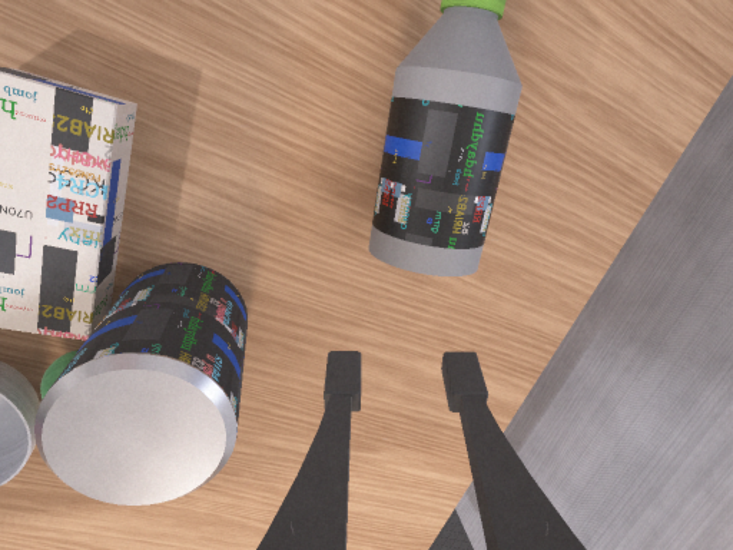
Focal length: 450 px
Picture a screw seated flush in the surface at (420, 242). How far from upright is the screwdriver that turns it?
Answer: 26 deg
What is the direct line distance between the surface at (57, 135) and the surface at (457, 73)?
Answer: 17.8 cm
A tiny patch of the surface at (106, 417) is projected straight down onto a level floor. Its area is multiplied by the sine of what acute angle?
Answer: 90 deg
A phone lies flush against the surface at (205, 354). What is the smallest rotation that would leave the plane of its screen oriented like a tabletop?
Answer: 90 deg
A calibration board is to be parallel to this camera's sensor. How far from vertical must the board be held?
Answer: 66 deg
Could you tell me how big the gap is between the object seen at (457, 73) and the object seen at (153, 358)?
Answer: 8.1 cm
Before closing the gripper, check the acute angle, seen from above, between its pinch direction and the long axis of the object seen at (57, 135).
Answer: 73 deg
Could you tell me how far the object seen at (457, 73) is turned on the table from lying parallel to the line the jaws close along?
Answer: 82 deg
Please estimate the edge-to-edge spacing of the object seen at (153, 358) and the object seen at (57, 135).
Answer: 0.5 cm
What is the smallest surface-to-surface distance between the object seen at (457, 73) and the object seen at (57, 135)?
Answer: 12.5 cm
